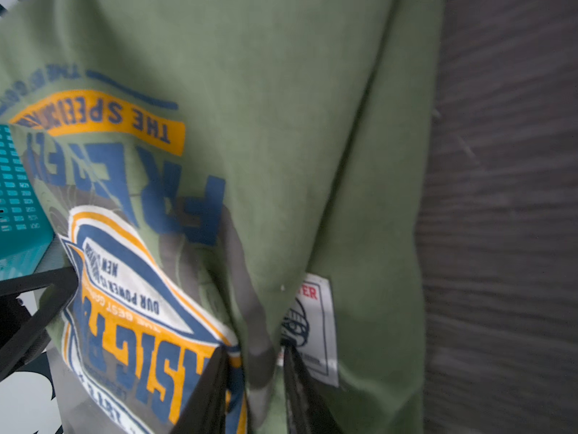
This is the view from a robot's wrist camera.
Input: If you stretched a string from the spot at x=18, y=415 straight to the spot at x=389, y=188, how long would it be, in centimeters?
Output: About 84.8cm.
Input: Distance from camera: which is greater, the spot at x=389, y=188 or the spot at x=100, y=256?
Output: The spot at x=100, y=256.
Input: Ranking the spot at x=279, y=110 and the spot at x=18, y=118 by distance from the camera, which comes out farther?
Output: The spot at x=18, y=118.
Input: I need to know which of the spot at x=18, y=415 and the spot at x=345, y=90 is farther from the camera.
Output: The spot at x=18, y=415.
